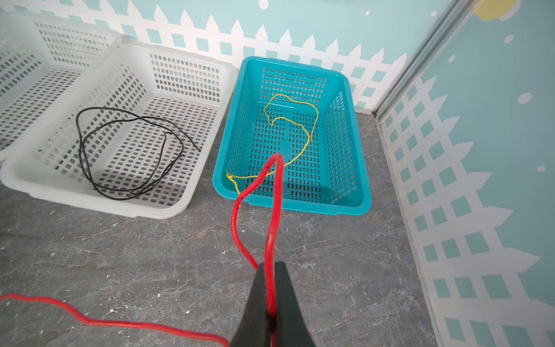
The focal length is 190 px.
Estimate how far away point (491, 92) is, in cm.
33.8
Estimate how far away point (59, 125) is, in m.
0.33
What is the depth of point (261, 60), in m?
0.48
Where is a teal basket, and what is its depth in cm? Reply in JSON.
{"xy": [358, 207], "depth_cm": 31.9}
